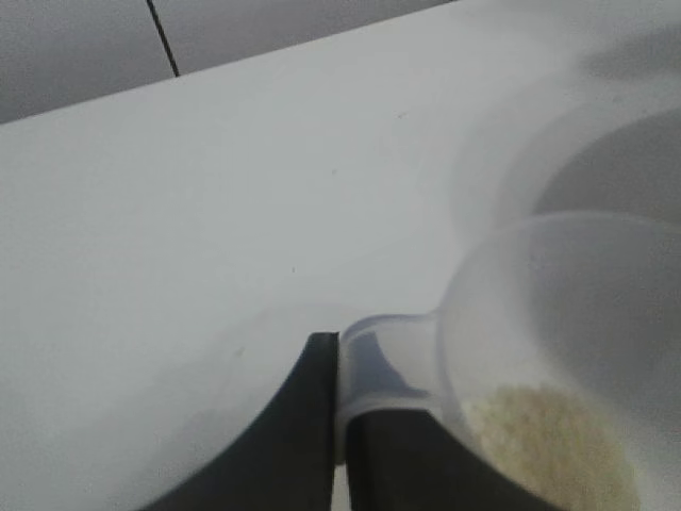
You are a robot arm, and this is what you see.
Question: Taking depth into account, what's the distance between the spot at pixel (143, 109) and the spot at pixel (19, 280)?
a. 5.5 inches
b. 2.7 inches
Answer: a

Question: hey which is further back, the spot at pixel (19, 280) or the spot at pixel (318, 464)
a. the spot at pixel (318, 464)
b. the spot at pixel (19, 280)
Answer: b

Question: Estimate the real-world distance between the spot at pixel (318, 464) and the spot at pixel (387, 176).
a. 8.2 inches
b. 13.7 inches
Answer: a

Question: Distance of the spot at pixel (1, 204) from the lens?
a. 25.8 inches
b. 2.5 inches
c. 11.9 inches
d. 5.4 inches
Answer: c

Question: Tell me which of the spot at pixel (143, 109) and the spot at pixel (387, 176) sits nearer to the lens.
a. the spot at pixel (143, 109)
b. the spot at pixel (387, 176)
Answer: b

